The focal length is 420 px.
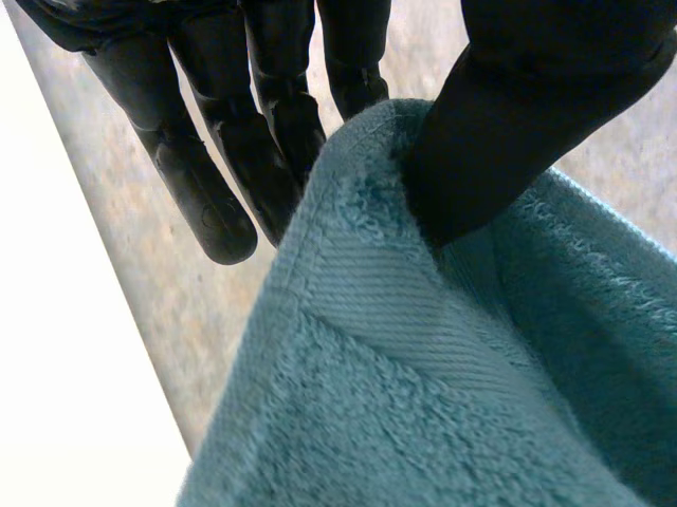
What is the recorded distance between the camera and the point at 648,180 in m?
0.715

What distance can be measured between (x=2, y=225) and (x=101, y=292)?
0.185m

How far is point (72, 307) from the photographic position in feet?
2.146

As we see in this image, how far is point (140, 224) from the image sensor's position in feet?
2.230

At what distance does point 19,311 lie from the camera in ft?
2.132

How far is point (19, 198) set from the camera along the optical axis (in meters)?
0.656

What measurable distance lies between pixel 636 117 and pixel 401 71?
0.419 meters

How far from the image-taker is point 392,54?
736mm

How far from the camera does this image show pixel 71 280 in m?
0.657

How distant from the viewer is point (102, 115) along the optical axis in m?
0.688

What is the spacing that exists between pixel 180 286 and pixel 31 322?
0.764 feet

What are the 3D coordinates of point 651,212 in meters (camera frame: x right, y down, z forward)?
(0.539, -0.077, 0.712)

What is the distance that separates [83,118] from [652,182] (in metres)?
0.977

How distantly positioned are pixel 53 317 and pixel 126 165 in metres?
0.269

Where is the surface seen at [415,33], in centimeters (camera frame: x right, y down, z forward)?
(13.4, -39.7, 72.9)

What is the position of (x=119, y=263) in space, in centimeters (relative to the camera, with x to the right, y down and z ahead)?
(-36.0, 1.1, 67.4)

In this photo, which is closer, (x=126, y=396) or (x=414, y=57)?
(x=126, y=396)

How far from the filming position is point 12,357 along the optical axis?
59.9 cm

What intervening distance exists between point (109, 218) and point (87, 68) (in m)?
0.261
